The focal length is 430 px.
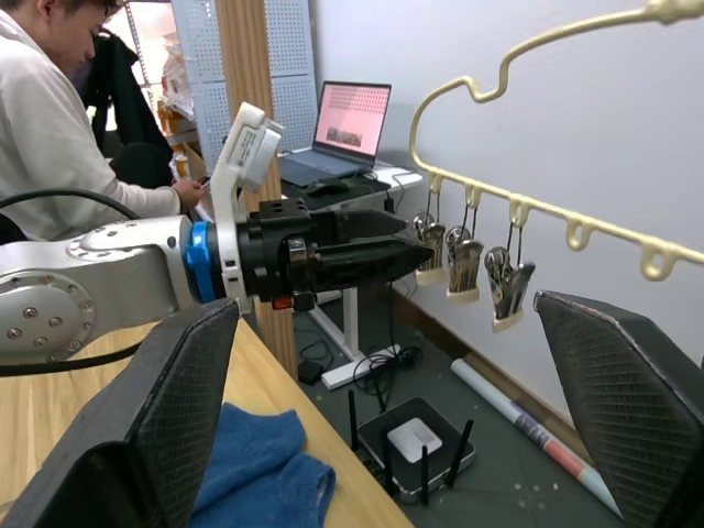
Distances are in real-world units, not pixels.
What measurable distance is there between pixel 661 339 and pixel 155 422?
8.3 cm

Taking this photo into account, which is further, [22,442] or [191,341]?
[22,442]

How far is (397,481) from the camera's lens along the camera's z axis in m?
1.02

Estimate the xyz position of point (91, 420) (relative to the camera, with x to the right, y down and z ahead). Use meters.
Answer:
(-0.038, 0.023, 0.061)

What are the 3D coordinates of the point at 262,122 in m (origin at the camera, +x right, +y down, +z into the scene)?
(-0.050, -0.076, 0.234)

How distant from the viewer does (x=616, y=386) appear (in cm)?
7.6

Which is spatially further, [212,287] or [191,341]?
[212,287]

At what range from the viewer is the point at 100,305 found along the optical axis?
0.762 feet

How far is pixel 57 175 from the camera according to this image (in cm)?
80.6

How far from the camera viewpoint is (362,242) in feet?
0.82

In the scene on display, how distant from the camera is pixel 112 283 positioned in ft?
0.76

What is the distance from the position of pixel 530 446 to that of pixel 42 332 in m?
1.26

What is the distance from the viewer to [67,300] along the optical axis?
0.716 feet

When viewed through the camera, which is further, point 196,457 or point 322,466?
point 322,466

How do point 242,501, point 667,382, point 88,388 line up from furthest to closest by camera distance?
1. point 88,388
2. point 242,501
3. point 667,382

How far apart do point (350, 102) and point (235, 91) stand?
101.5cm

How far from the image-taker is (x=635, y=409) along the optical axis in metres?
0.07

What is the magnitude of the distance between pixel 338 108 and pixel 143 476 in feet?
4.83

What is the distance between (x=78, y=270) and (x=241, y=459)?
0.742 ft

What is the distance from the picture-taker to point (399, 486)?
1005 mm

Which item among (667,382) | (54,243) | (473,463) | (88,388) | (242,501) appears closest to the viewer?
(667,382)

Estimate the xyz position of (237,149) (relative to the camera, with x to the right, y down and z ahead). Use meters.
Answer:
(-0.063, -0.061, 0.233)

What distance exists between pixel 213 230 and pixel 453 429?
1078 millimetres
